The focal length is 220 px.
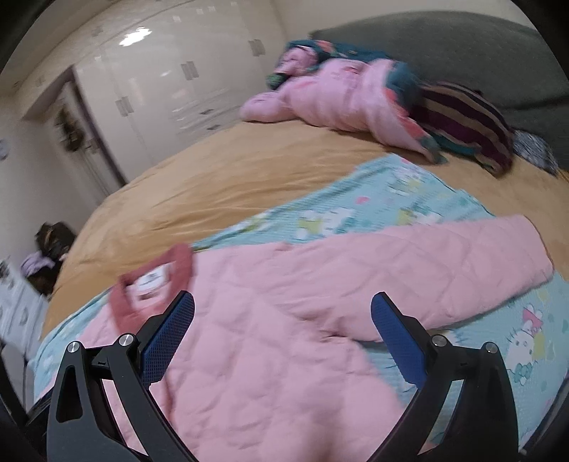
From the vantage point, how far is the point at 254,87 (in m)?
2.089

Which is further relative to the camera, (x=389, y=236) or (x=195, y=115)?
(x=195, y=115)

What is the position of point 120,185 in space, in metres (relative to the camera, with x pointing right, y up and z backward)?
(-2.068, 0.612, -2.162)

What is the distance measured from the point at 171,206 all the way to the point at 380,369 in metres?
0.740

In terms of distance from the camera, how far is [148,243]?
543 millimetres

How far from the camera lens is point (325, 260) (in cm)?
29.4

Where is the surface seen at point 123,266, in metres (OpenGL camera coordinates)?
(-0.452, -0.094, -0.495)

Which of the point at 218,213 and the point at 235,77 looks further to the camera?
the point at 235,77

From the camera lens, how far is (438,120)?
17.07 inches

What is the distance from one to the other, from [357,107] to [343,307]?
0.591 meters

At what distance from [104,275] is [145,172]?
1048mm

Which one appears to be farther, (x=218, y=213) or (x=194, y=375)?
(x=218, y=213)

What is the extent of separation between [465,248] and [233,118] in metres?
2.532

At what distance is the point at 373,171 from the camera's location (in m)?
0.478

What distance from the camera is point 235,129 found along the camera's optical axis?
51.47 inches

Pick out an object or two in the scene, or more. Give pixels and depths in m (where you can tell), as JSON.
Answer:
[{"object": "striped cushion", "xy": [462, 120]}, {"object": "jacket", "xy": [267, 355], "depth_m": 0.231}]

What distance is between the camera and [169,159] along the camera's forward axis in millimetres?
1320

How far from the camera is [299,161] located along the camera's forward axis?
649 mm
